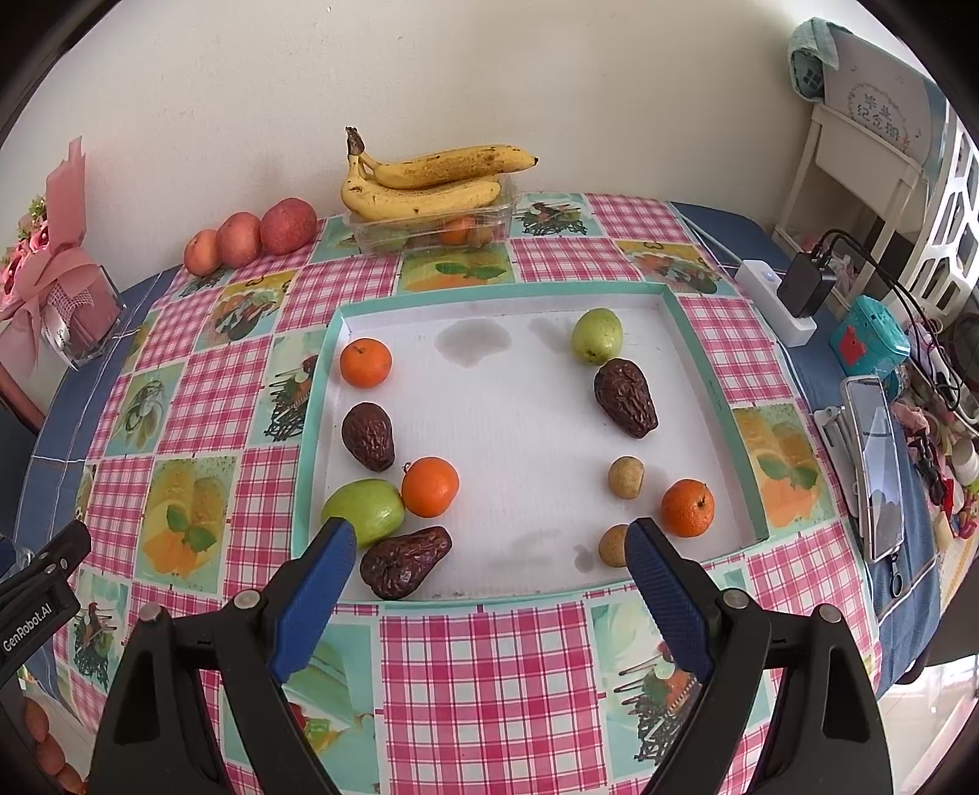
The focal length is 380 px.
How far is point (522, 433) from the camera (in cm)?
25.5
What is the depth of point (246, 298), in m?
0.36
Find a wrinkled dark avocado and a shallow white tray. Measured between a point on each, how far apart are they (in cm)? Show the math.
Wrinkled dark avocado: at (620, 382), depth ≈ 23.7 cm
Shallow white tray: at (487, 388), depth ≈ 27.5 cm
Difference across the image ≈ 8.7 cm
Depth difference = 27.5 − 23.7 = 3.8 cm
Straight-line distance = √(difference across the image² + depth difference²) = √(8.7² + 3.8²) = 9.5 cm
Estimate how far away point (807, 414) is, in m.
0.26
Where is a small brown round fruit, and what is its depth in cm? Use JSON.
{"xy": [613, 539], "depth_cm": 19.8}
